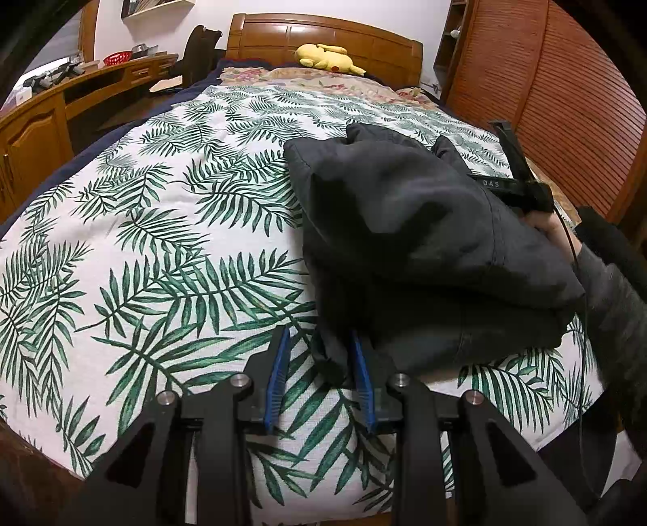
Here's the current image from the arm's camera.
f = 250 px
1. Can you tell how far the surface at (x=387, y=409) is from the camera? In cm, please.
6.7 cm
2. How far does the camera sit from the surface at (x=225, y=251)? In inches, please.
7.4 in
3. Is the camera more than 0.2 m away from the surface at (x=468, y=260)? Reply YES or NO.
NO
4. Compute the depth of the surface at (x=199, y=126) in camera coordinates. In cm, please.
39.3 cm
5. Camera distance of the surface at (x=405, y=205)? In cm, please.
9.3 cm
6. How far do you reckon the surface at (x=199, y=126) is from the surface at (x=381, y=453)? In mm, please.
551 mm
